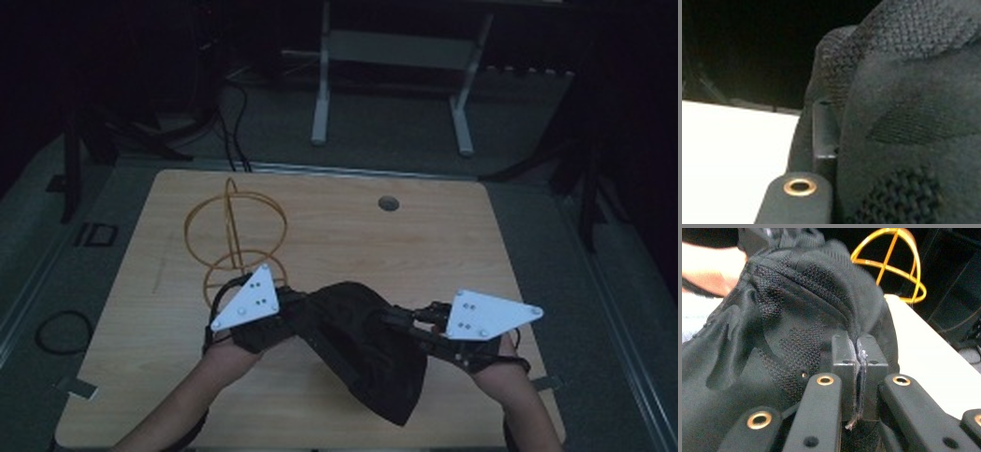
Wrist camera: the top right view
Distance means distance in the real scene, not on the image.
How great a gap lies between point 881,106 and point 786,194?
1.01 inches

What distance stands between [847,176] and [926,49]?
0.096 feet

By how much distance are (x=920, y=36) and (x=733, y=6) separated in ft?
3.61

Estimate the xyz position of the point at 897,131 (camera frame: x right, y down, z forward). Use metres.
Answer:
(0.012, 0.004, 0.070)

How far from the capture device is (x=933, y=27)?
0.08 metres

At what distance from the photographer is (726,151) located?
52.3 cm

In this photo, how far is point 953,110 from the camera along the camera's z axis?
0.06 metres

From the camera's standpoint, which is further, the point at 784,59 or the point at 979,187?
the point at 784,59

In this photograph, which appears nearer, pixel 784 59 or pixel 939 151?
pixel 939 151

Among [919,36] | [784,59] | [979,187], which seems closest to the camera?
[979,187]

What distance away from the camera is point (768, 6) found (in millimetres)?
1044

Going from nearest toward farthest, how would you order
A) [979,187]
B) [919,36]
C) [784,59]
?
1. [979,187]
2. [919,36]
3. [784,59]

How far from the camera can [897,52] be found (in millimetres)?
78

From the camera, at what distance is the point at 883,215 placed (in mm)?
68

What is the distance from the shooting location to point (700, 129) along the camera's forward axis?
0.58 m

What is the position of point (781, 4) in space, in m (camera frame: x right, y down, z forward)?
(-0.134, -0.284, 1.024)

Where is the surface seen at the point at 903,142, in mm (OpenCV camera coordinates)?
(12, 5, 68)

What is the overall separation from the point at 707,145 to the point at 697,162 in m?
0.04

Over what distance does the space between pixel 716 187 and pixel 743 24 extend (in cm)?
75.6

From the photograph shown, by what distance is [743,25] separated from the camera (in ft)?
3.67

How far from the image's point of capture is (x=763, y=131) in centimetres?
56.5
